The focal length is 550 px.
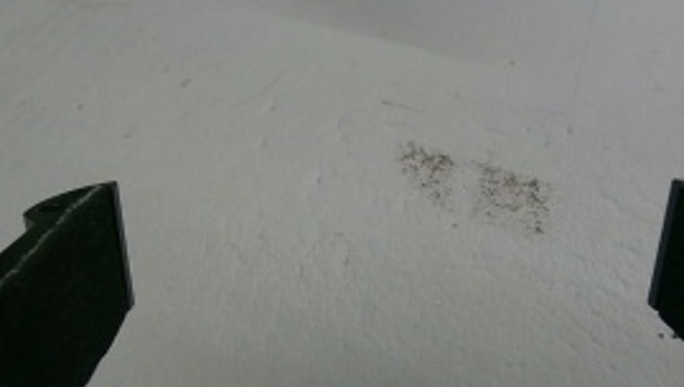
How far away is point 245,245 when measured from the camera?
17.5cm

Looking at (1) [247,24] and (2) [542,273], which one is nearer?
(2) [542,273]

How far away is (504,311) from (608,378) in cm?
2.9

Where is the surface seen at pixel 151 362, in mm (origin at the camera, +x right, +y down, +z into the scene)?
(-53, 47, 154)

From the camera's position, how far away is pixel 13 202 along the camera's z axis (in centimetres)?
19.6

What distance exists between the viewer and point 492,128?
195 mm

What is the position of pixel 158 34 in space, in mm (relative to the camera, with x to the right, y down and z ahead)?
(-84, -73, 251)

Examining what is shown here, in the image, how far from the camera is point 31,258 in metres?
0.067

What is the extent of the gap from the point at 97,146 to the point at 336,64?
99mm

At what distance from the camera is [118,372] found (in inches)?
6.00

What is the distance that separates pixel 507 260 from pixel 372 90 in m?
0.086

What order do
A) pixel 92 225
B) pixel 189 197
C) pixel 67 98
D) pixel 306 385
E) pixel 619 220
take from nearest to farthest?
pixel 92 225 → pixel 306 385 → pixel 619 220 → pixel 189 197 → pixel 67 98

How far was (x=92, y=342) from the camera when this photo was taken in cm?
8.0

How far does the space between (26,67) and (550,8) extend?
0.764ft

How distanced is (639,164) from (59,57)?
0.241 metres

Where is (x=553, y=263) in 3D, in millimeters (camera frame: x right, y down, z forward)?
(61, 20, 161)

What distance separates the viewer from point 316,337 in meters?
0.154

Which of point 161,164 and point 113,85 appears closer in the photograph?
point 161,164

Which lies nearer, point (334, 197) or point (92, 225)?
point (92, 225)

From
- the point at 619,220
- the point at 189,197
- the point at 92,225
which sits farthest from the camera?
the point at 189,197

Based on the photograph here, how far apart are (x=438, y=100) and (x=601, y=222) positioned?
0.235 feet

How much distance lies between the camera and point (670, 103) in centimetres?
19.5

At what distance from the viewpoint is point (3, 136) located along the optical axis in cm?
21.8
